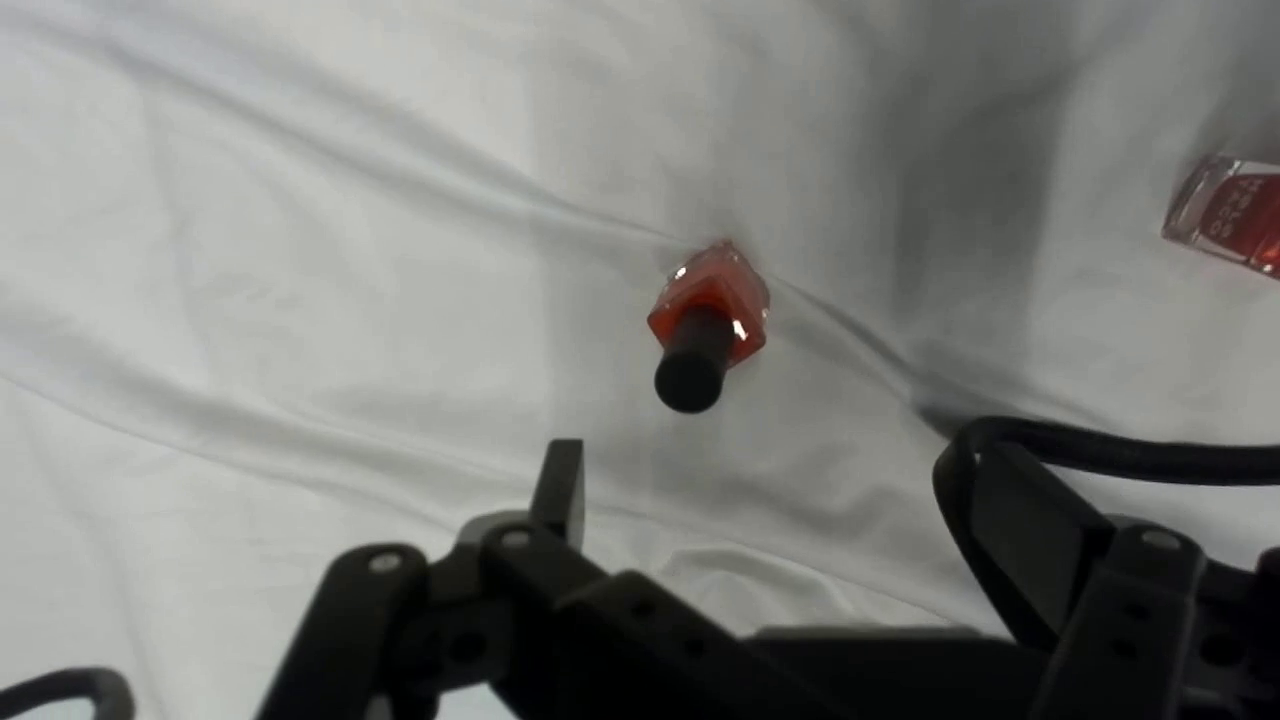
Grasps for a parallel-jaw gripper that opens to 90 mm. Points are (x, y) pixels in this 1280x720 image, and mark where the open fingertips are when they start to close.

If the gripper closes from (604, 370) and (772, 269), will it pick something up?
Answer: Yes

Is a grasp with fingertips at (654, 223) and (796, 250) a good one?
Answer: No

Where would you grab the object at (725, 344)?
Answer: [[636, 314], [771, 345]]

